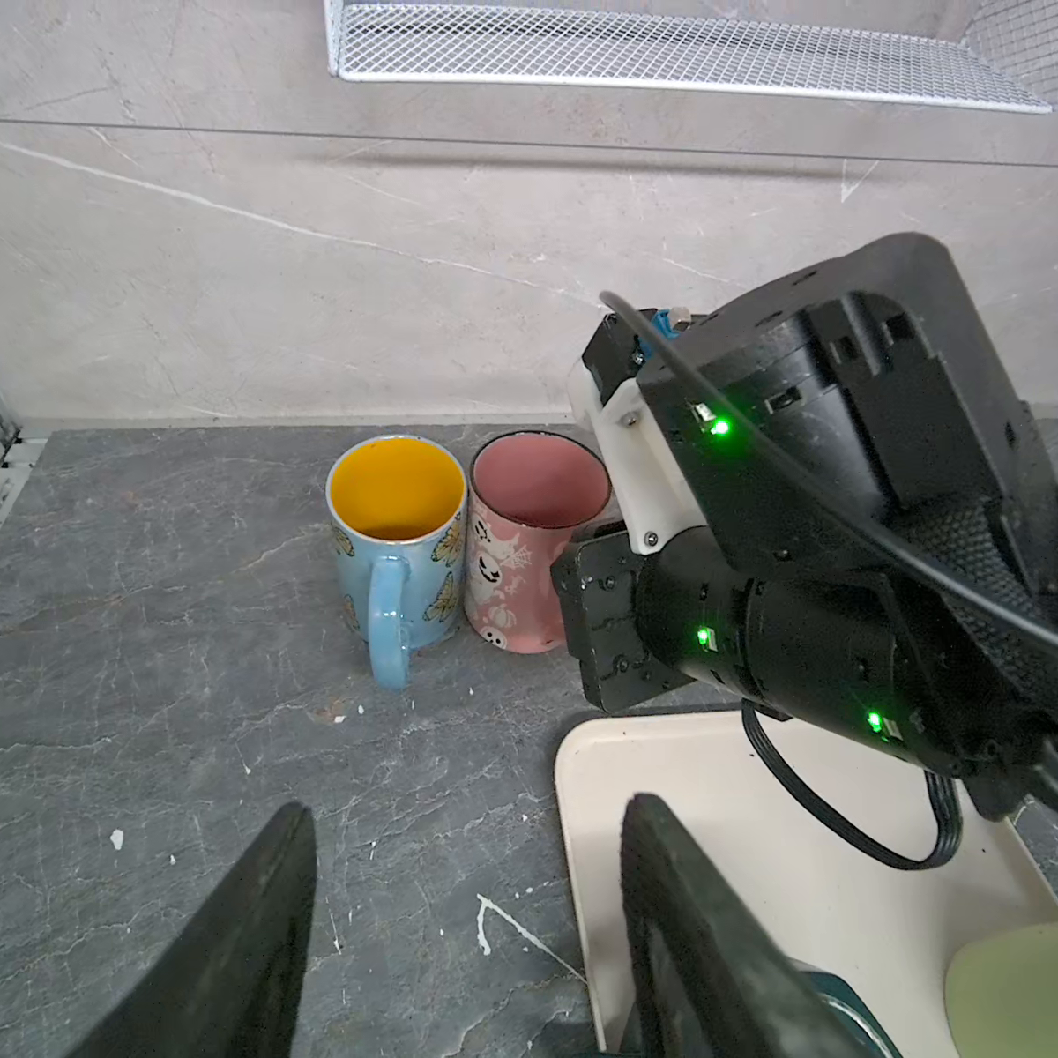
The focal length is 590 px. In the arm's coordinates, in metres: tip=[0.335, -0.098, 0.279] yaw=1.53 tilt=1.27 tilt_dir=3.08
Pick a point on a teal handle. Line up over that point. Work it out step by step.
Teal handle: pixel (385, 626)
Spot straight below the gripper: (429, 1053)
Offset right in the image: about -0.031 m
Offset up in the image: about 0.153 m
Image right, in the arm's axes = (cos(yaw), sin(yaw)) = (cos(1.53), sin(1.53)) = (0.041, 0.999)
Image up, in the arm's axes = (-sin(yaw), cos(yaw)) = (-0.999, 0.041)
Move = offset right * image right + offset up * image up = -0.031 * (0.041, 0.999) + 0.153 * (-0.999, 0.041) = (-0.154, -0.025) m
Goal = tip + move = (0.335, -0.098) + (-0.154, -0.025) = (0.181, -0.123) m
Distance to move = sqrt((-0.154)^2 + (-0.025)^2) = 0.156 m
Already lined up (within 0.02 m)? 0.156 >= 0.02, so no
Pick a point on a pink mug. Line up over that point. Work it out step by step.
Pink mug: pixel (538, 479)
Spot straight below the gripper: (429, 1053)
Offset right in the image: about 0.059 m
Offset up in the image: about 0.259 m
Image right, in the arm's axes = (cos(yaw), sin(yaw)) = (cos(1.53), sin(1.53)) = (0.041, 0.999)
Image up, in the arm's axes = (-sin(yaw), cos(yaw)) = (-0.999, 0.041)
Move = offset right * image right + offset up * image up = 0.059 * (0.041, 0.999) + 0.259 * (-0.999, 0.041) = (-0.256, 0.070) m
Goal = tip + move = (0.335, -0.098) + (-0.256, 0.070) = (0.079, -0.028) m
Distance to move = sqrt((-0.256)^2 + 0.070^2) = 0.265 m
Already lined up (within 0.02 m)? 0.265 >= 0.02, so no
